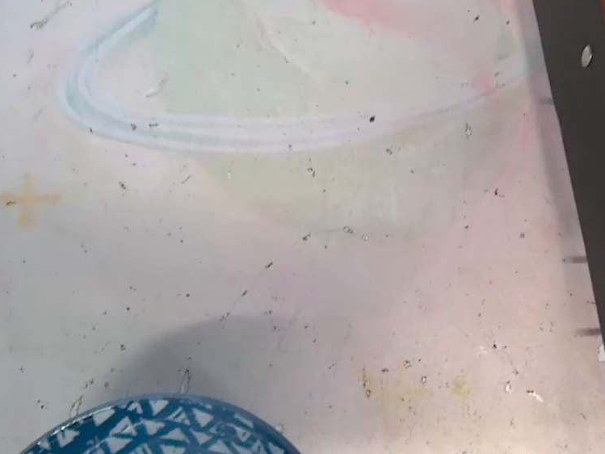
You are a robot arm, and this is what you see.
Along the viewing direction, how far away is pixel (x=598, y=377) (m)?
0.248 meters or so.

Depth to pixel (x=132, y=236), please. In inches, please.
11.0 inches, roughly.

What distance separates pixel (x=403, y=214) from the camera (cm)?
It's about 28.3 centimeters away.

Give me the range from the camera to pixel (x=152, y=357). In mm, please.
I'd say 257 millimeters.

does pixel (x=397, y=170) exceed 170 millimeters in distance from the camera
Yes

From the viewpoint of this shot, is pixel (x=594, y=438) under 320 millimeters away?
Yes

